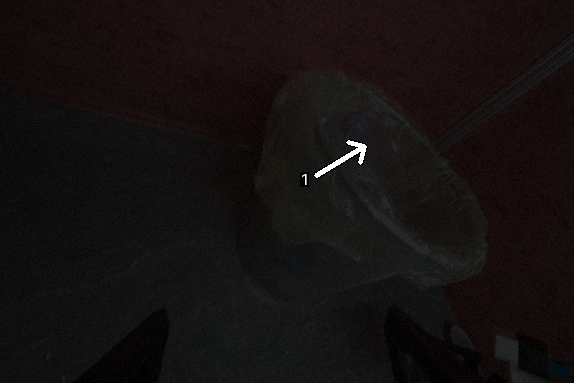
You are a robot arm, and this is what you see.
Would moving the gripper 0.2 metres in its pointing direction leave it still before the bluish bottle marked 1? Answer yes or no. Yes
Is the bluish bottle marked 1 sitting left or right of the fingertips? Right
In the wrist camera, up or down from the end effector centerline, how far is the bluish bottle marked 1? Up 0.005 metres
